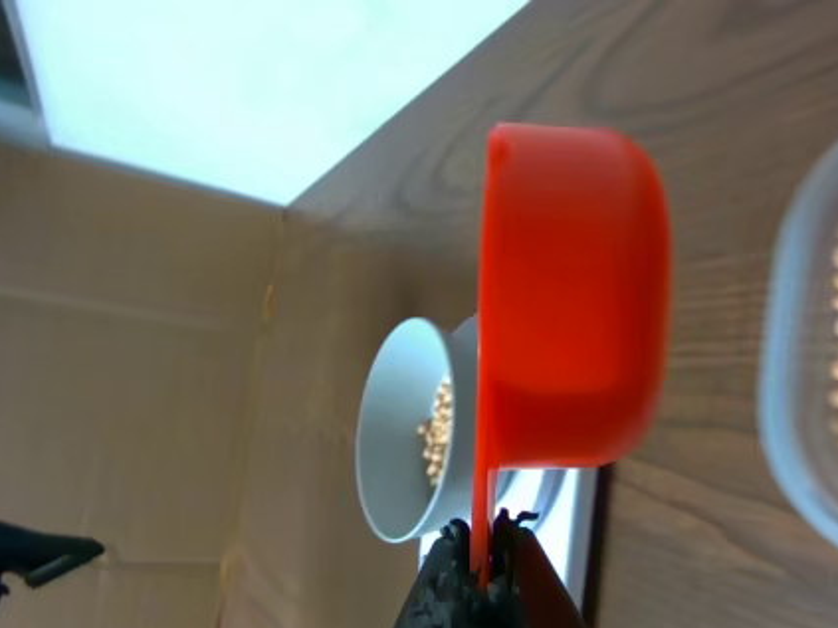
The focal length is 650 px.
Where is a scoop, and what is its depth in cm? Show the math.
Position in the image: (577, 230)
Edge pixels: (479, 353), (663, 359)
Span in the image = sqrt((663 - 479)^2 + (359 - 353)^2) = 184 px
Physical span ≈ 2.9 cm
Distance = focal length * physical span / span in the image = 650 * 2.9 / 184 = 10.2 cm
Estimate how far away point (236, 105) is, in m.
0.737
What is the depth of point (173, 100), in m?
0.745
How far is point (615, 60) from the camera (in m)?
0.378
